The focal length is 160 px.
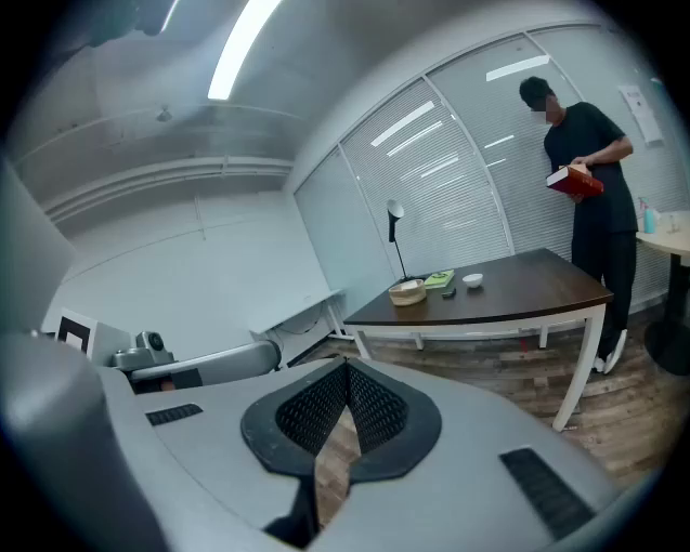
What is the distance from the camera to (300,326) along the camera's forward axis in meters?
2.098

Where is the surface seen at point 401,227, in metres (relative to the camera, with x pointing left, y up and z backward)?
(-0.516, 0.443, -1.424)

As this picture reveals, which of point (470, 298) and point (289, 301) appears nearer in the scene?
point (470, 298)

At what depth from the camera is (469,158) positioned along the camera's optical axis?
0.868m

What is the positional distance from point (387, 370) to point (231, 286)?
212.5cm

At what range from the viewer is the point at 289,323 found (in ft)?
6.587

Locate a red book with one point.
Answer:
(572, 182)

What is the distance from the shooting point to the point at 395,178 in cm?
130.0

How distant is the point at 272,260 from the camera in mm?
2065

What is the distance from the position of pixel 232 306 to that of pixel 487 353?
257.3 cm

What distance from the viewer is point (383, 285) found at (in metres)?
1.758

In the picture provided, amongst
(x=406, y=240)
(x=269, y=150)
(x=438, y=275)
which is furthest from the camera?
(x=269, y=150)

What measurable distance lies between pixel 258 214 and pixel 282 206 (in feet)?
1.328

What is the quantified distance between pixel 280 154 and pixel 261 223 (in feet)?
3.717

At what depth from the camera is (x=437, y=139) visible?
956mm

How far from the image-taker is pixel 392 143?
1.194 m

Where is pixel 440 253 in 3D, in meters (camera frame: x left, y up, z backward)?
(-0.797, 0.187, -1.250)

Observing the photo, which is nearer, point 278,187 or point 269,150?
point 269,150
